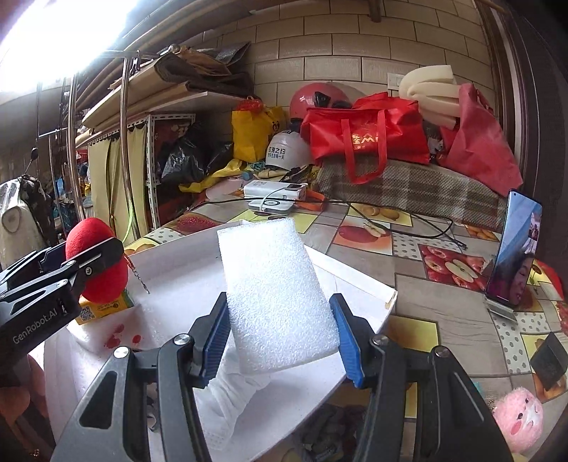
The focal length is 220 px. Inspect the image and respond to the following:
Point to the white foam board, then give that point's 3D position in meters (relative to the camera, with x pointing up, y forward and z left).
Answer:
(177, 278), at (-0.047, 0.256, 0.133)

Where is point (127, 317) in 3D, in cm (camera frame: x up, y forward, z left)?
(-8.3, 18.4, 16.7)

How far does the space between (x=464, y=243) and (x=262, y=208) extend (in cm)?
46.1

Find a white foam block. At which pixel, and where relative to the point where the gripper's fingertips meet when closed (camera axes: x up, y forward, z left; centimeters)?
(277, 294), offset (1.0, -2.4, 0.3)

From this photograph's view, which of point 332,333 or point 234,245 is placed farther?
point 234,245

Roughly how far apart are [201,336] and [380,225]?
16.86 inches

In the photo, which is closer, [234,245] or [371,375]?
[371,375]

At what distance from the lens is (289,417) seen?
116mm

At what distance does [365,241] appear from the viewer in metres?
0.361

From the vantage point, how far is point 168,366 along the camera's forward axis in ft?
0.194

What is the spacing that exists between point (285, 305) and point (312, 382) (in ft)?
0.302

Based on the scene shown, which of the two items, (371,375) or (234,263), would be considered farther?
(234,263)

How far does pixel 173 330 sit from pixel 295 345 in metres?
0.149

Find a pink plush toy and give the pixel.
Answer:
(520, 419)

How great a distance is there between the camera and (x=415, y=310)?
0.688 feet

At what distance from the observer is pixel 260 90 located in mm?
934

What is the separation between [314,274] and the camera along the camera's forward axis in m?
0.114

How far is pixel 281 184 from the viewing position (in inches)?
21.46

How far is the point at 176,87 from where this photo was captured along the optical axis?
55.2 cm

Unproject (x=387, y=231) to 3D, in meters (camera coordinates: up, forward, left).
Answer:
(0.018, 0.396, -0.209)

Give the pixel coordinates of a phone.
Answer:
(515,249)
